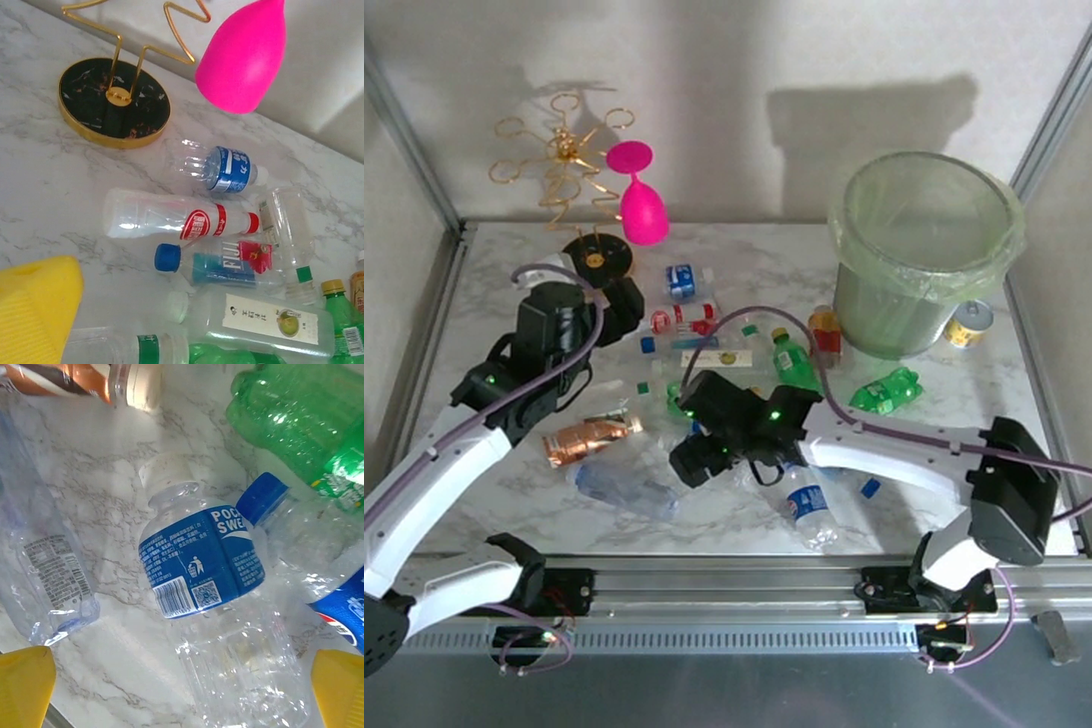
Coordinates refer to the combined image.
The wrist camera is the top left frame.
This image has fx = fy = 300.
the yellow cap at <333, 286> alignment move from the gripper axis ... 14.4 centimeters right and 26.1 centimeters down
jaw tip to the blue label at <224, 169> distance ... 30.7 centimeters
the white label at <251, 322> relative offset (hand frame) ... 2.3 centimeters right, 21.6 centimeters down and 13.3 centimeters forward
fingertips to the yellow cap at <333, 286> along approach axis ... 22.1 centimeters
